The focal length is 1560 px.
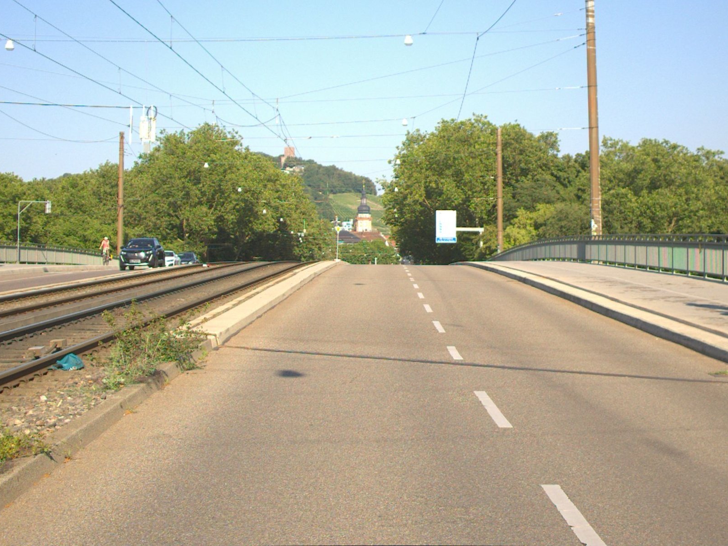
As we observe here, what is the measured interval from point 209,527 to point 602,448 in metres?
4.23

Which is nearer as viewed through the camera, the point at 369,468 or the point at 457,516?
the point at 457,516

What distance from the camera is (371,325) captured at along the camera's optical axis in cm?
2640

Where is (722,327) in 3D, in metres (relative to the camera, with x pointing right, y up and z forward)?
(5.29, -0.80, 22.98)

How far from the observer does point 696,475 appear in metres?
10.4

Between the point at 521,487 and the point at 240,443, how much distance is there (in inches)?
106

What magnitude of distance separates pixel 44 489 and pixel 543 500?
10.0 ft

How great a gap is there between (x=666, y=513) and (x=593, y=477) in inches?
54.3

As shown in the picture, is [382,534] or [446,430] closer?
[382,534]

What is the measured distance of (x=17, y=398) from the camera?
47.9ft

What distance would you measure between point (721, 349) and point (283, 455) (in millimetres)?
10325

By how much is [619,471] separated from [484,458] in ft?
3.27

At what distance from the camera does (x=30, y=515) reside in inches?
346

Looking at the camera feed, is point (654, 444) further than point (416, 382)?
No

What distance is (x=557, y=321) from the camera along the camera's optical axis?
89.7 ft

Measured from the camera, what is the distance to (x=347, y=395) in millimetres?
15286

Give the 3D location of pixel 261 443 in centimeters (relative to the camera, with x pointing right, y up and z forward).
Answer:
(-77, -128, 1183)

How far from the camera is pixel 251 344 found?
22.2 m

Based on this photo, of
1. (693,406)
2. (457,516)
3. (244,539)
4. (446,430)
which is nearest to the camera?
(244,539)

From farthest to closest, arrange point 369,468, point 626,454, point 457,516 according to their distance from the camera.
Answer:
point 626,454, point 369,468, point 457,516

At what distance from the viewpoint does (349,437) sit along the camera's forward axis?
40.2ft

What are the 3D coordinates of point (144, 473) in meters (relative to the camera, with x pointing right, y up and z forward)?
(-1.47, -1.33, 10.41)

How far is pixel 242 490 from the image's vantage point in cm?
962
